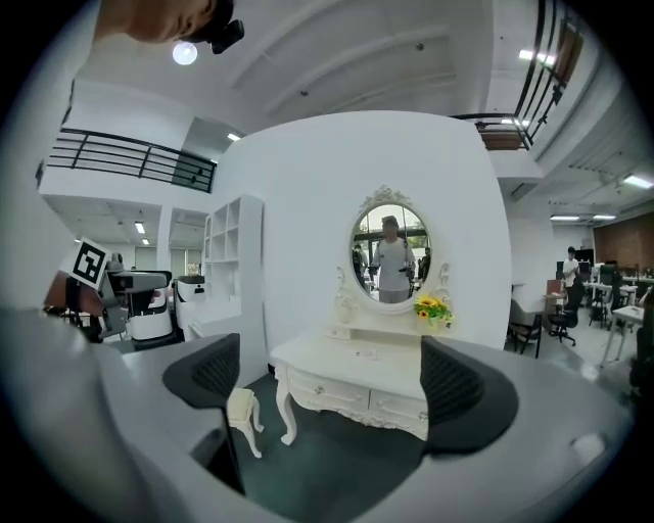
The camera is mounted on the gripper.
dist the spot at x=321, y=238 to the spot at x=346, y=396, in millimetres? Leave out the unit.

923

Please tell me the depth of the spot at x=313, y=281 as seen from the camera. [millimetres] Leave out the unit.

1122

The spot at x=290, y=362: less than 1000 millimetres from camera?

Yep.

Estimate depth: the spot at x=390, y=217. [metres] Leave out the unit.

0.836

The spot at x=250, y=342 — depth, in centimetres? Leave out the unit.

132.0

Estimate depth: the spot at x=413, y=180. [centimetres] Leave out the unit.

75.1

